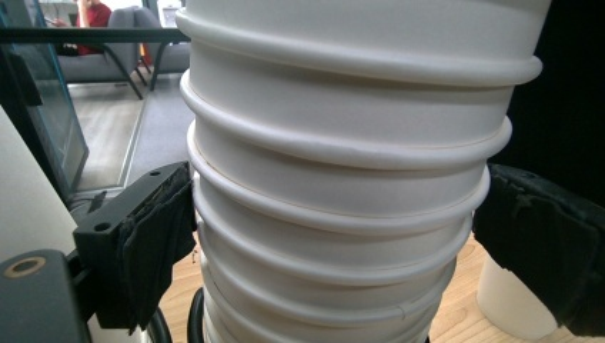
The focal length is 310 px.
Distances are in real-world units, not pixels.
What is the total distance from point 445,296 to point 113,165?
199.2 centimetres

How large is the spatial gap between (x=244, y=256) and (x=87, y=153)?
6.896ft

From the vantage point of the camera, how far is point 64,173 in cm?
140.6

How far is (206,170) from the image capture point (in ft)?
0.206

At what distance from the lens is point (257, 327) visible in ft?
0.240

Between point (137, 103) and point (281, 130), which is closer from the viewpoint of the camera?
point (281, 130)

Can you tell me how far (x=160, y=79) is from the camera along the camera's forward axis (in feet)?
11.886

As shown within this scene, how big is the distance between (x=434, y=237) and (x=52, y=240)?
92mm

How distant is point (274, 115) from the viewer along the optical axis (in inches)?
2.01

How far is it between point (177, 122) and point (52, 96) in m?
1.081

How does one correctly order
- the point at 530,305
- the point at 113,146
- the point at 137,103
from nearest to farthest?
the point at 530,305, the point at 113,146, the point at 137,103

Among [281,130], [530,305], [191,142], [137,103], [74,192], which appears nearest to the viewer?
[281,130]

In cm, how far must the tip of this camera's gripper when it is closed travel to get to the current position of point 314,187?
6.0

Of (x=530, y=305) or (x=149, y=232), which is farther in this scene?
(x=530, y=305)

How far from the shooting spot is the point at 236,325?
0.078m

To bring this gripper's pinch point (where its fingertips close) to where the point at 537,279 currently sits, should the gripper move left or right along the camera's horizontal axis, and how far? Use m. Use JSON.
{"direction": "right", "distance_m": 0.047}

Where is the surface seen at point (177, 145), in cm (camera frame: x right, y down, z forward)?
(-84.0, -17.4, 210.4)

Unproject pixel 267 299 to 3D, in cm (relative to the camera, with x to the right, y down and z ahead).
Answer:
(-0.7, 2.8, 6.6)

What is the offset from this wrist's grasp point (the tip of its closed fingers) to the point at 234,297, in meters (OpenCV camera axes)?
(-0.027, 0.024, -0.038)

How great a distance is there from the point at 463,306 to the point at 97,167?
2.019m

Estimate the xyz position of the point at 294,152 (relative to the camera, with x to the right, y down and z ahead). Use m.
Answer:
(-0.001, -0.003, 0.050)

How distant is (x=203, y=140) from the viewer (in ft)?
0.210

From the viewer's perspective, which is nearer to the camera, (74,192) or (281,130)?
(281,130)

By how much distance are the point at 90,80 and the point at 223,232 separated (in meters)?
3.294

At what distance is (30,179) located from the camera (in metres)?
0.076

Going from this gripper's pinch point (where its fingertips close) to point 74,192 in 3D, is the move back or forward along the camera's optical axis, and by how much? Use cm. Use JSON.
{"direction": "forward", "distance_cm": 141.4}

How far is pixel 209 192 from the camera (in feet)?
0.227
